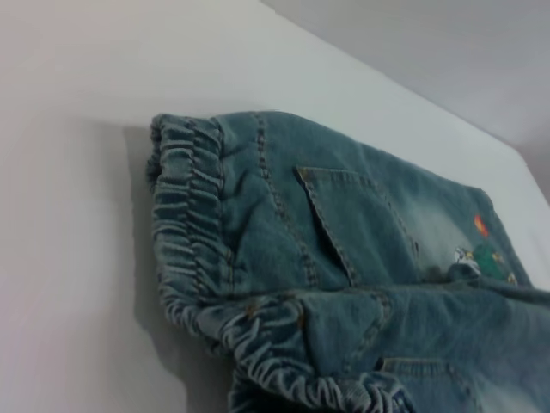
Tell me the distance from the viewpoint to the waist at (193, 249). Report lengths in cm. Number only.
24.5

Seen from the camera, which is farther off, the spot at (232, 77) or the spot at (540, 324)?
spot at (540, 324)

Does the spot at (314, 251) lie farther from the camera than the spot at (25, 214)?
Yep.

camera to the spot at (206, 16) distance pls
Report lengths in cm. Number only.
38.7

What depth does the camera see the spot at (56, 216) at (cm)? Number only.
22.2

